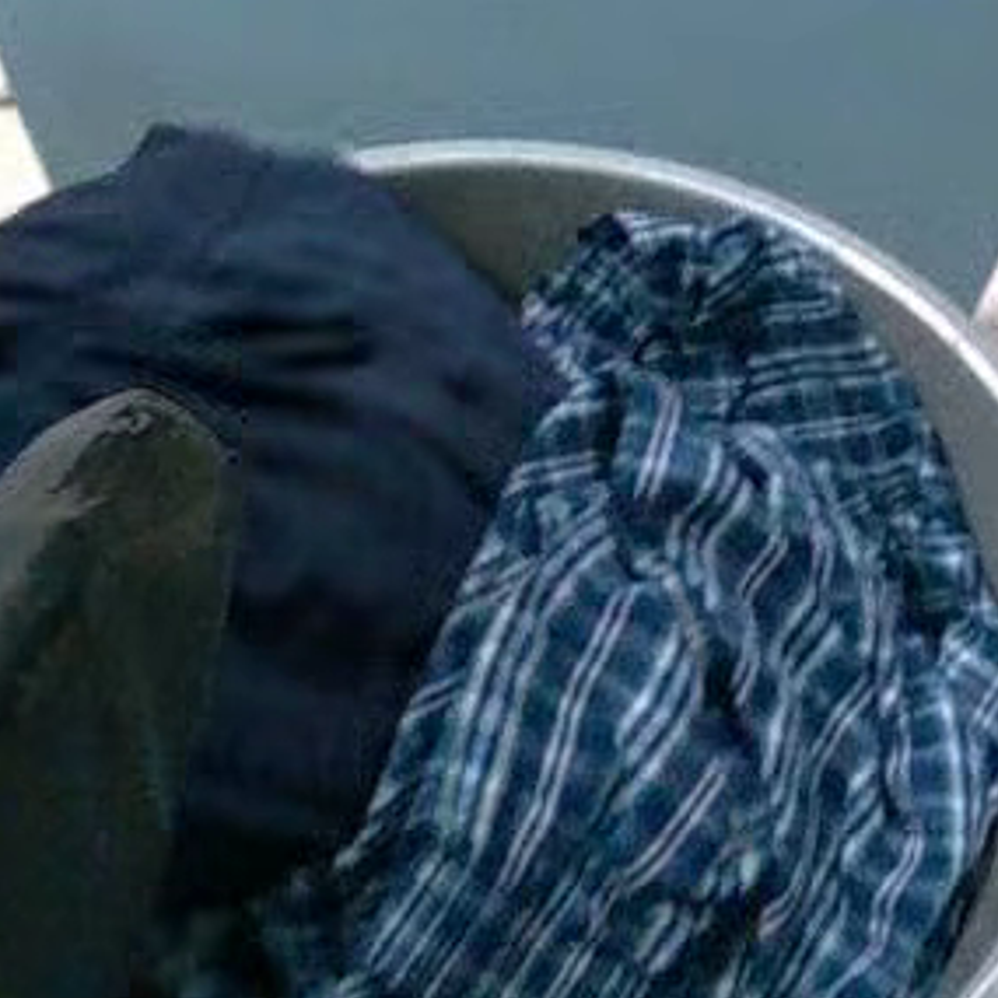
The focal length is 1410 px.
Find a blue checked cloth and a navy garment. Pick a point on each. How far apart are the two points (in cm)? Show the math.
Blue checked cloth: at (667, 852), depth: about 34.3 cm
Navy garment: at (239, 281), depth: about 39.7 cm
Offset in the image plane: about 18.8 cm
Depth offset = 39.7 - 34.3 = 5.4 cm
Distance = sqrt(offset in the image plane^2 + depth offset^2) = sqrt(18.8^2 + 5.4^2) = 19.6 cm
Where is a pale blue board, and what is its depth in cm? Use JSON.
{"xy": [863, 54], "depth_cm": 48.5}
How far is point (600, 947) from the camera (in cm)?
34.1
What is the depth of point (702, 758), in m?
0.351
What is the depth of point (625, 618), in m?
0.360
